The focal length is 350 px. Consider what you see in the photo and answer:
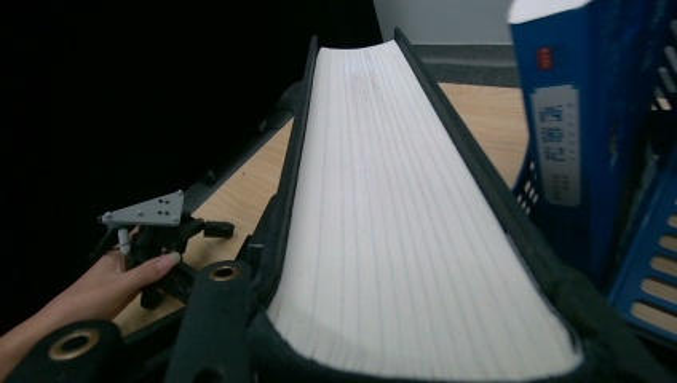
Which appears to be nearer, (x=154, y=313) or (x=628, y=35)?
(x=628, y=35)

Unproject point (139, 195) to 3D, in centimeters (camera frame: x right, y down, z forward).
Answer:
(-81.9, 1.7, 142.9)

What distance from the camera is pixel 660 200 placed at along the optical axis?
312 millimetres

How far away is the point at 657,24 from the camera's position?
241 mm

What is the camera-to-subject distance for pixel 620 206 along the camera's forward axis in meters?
0.272

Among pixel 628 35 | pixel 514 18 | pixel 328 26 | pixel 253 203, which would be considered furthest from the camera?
pixel 328 26

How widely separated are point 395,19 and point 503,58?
0.556 m

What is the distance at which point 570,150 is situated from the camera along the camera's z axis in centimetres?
18.2

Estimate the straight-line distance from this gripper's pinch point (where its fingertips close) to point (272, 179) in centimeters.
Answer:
46.4

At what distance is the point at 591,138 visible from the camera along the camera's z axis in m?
0.175

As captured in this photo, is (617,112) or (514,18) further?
(617,112)

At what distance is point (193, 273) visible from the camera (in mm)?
399

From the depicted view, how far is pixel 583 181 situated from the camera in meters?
0.192

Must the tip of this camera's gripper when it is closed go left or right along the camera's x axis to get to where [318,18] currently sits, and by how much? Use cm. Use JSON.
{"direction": "left", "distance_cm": 9.3}

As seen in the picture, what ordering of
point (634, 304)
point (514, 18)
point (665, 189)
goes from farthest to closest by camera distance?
point (665, 189)
point (634, 304)
point (514, 18)

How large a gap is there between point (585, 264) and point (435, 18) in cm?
161.7

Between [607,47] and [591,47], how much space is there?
0.086ft

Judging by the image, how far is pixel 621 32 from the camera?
0.586 feet

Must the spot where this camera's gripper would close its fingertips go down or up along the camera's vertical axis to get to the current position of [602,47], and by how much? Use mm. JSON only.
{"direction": "up", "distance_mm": 73}

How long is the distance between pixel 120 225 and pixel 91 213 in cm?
117.4

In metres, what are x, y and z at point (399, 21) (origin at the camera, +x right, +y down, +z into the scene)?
(0.310, -0.842, 1.710)

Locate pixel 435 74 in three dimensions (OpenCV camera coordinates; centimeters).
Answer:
(47.0, -56.4, 166.5)

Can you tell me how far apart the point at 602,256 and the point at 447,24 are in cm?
157.6

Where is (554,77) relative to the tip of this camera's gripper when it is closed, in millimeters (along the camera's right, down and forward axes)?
(92, -59, 47)

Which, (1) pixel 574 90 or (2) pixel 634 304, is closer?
(1) pixel 574 90

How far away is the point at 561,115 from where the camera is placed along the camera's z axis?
6.74 inches

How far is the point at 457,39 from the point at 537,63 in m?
1.640
